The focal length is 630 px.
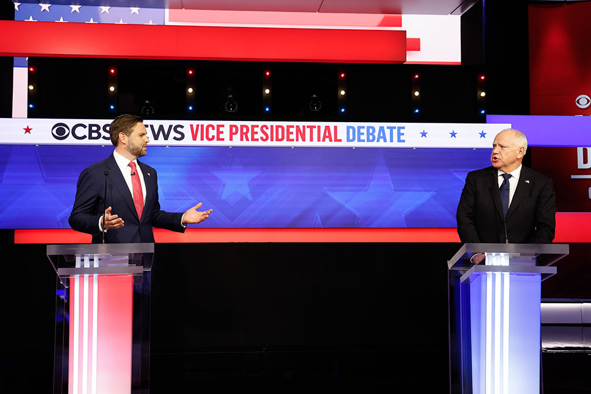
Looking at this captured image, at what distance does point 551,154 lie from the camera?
5965 mm

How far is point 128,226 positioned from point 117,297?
724mm

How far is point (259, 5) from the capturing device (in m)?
5.28

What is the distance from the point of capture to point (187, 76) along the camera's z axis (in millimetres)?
5023

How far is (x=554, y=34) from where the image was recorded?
6043 mm

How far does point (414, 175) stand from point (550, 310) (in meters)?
1.76

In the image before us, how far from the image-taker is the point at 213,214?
504cm

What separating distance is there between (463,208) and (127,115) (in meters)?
1.74

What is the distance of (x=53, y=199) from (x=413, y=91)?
3.00 meters

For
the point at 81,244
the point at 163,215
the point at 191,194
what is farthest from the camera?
the point at 191,194

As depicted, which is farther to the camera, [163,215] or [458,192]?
[458,192]

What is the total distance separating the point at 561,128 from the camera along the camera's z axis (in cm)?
529

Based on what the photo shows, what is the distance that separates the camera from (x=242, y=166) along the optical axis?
16.5 ft

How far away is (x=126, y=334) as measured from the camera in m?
2.25

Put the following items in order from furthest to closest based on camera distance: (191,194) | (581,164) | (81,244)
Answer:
(581,164) > (191,194) > (81,244)

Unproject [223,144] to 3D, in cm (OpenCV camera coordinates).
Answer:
(-55, -40, 485)

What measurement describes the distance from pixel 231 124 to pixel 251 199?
624 mm

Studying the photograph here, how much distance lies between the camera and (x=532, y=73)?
6.03 meters

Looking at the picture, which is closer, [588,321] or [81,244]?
[81,244]

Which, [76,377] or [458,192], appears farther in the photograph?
[458,192]

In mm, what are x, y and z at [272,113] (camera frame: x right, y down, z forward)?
(-187, -680, 5109)

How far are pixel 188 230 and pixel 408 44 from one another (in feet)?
8.45

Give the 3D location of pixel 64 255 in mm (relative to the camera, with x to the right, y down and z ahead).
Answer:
(-812, 207, 2205)
